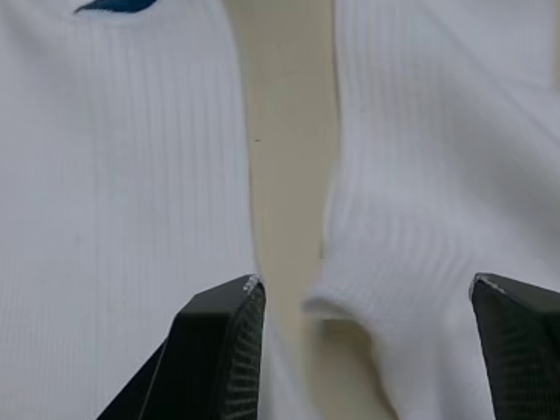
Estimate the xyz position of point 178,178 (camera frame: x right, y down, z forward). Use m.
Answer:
(-0.024, -0.007, 0.143)

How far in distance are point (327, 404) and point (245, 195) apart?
5.3cm

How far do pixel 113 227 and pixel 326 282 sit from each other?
0.165 feet

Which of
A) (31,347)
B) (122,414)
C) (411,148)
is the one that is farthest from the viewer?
(411,148)

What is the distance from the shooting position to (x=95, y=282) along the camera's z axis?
0.413 feet

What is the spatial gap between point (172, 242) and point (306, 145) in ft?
0.153

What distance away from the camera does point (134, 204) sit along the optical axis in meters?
0.137

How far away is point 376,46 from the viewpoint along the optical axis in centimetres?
17.4

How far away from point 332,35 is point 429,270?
0.090m

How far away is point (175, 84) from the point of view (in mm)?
158

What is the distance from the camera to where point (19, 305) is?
122 mm

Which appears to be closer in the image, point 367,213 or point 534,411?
point 534,411

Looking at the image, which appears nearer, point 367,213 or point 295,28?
point 367,213

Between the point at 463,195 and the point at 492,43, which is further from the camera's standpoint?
the point at 492,43

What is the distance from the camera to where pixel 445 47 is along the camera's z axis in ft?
0.547

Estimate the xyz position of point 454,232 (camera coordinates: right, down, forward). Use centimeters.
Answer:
(4.0, 0.5, 13.6)

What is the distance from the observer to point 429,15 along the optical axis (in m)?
0.180

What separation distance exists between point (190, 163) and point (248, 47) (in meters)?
0.046

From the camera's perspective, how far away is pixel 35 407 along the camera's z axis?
10.7 centimetres

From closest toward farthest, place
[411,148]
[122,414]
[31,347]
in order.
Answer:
1. [122,414]
2. [31,347]
3. [411,148]

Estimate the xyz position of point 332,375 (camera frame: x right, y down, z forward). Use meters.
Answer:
(0.011, 0.035, 0.123)

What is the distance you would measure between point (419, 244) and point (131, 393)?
0.077 m

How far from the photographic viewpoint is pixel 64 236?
5.15 inches
